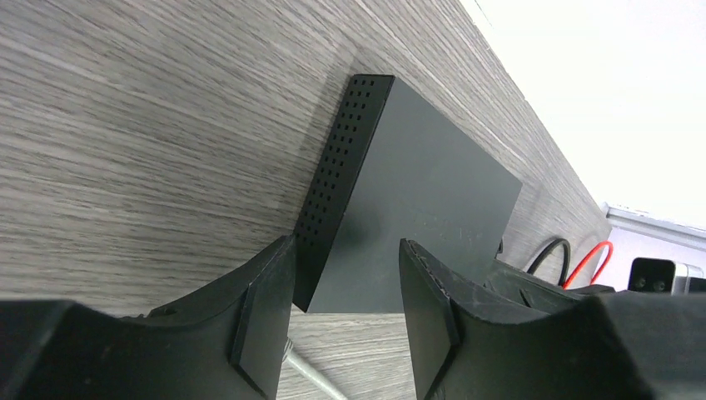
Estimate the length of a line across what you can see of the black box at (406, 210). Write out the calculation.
Physical size ≈ 9.6 cm
Endpoints: (369, 312), (442, 115)
Apparent size = √((442 − 369)² + (312 − 115)²) = 210 px
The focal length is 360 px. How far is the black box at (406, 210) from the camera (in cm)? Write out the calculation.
Distance = focal length × physical size / apparent size = 360 × 9.6 / 210 = 16.5 cm
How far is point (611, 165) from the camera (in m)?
0.45
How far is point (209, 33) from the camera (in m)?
0.11
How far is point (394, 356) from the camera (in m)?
0.25
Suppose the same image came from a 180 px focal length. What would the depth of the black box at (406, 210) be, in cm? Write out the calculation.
Distance = focal length × physical size / apparent size = 180 × 9.6 / 210 = 8.2 cm
